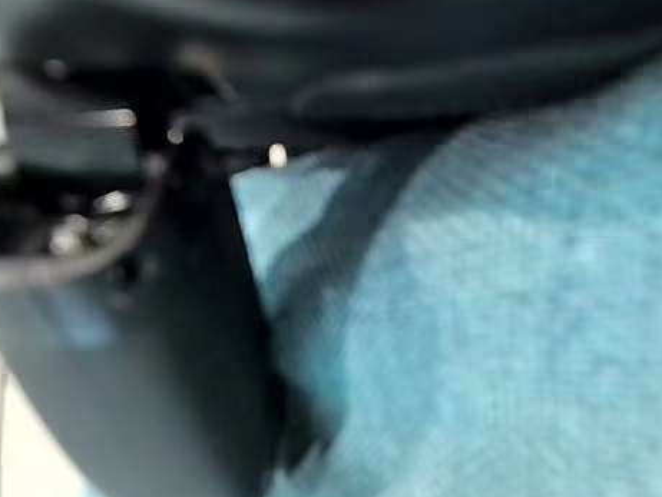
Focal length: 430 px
Q1. Estimate how far from the lens pixel (602, 384) is. Round it.
A1. 3 in

Q2. Please estimate how far pixel (581, 162) lies from pixel (601, 463). Round it.
A2. 2 in

Q3. What depth does the camera see pixel (106, 398) at? Round it.
A3. 3 in

Q4. Give an estimate of the distance between pixel (251, 128) and pixel (576, 337). Round it.
A4. 3 in

Q5. Next: pixel (576, 337) or pixel (601, 463), which is closer to the camera?
A5. pixel (601, 463)

Q6. Distance between pixel (106, 398) and pixel (602, 384) please
Round it.
A6. 3 in

Q7. Estimate the distance from the camera to pixel (387, 239). Round it.
A7. 3 in

Q8. Depth estimate for pixel (251, 128), please. Round it.
A8. 3 in

